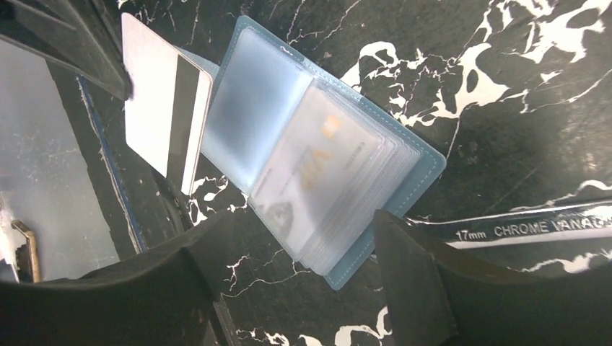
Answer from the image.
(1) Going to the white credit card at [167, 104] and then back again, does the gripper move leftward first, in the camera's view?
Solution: yes
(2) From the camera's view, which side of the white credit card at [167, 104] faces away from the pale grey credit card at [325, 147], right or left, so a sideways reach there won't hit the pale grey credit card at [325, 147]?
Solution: left
